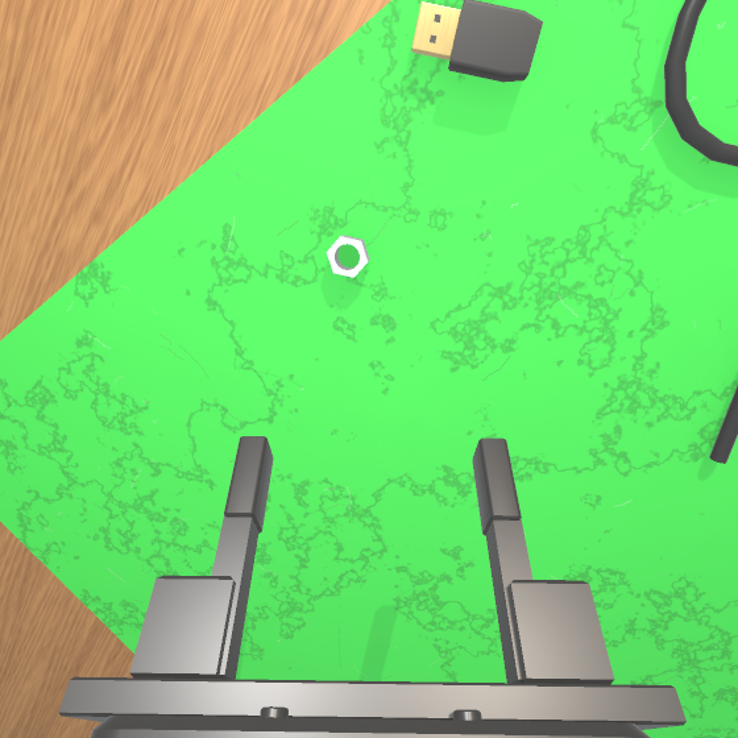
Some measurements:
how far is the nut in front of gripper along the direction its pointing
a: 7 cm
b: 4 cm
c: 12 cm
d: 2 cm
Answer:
a
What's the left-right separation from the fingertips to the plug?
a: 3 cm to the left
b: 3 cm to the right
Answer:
b
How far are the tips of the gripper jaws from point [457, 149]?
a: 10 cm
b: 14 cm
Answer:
a
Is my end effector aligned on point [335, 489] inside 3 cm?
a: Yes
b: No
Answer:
b
